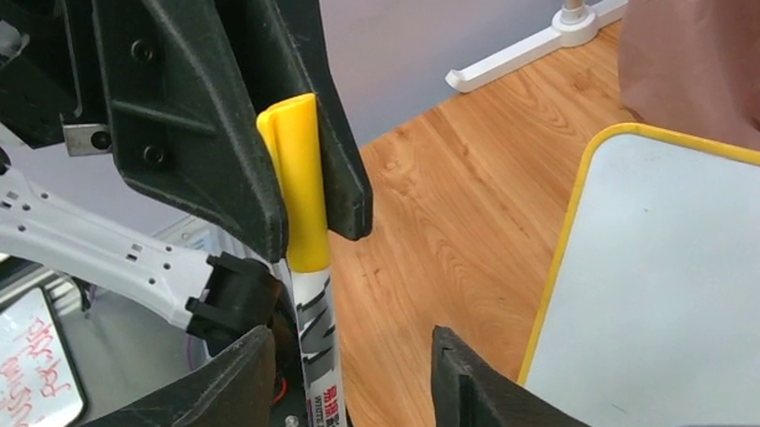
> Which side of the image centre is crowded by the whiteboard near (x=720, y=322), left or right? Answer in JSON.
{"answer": "right"}
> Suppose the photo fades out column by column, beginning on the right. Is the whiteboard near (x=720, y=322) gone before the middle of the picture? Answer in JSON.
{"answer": "yes"}
